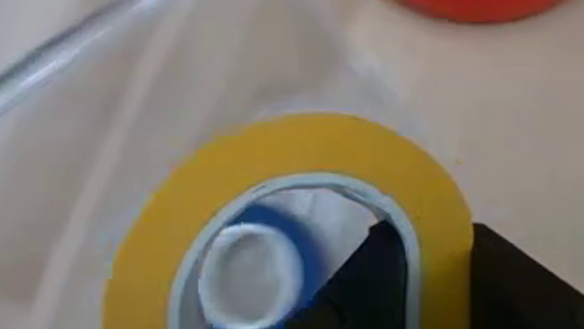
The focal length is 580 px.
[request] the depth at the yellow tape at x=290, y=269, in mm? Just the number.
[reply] 251
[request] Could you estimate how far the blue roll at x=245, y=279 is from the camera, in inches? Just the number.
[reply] 10.1
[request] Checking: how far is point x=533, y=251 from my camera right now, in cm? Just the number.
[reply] 24.6
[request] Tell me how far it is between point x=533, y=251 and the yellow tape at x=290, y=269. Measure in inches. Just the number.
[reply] 4.2
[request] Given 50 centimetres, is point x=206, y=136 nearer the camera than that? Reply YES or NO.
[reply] YES.
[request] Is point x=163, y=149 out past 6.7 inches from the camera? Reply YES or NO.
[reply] YES.
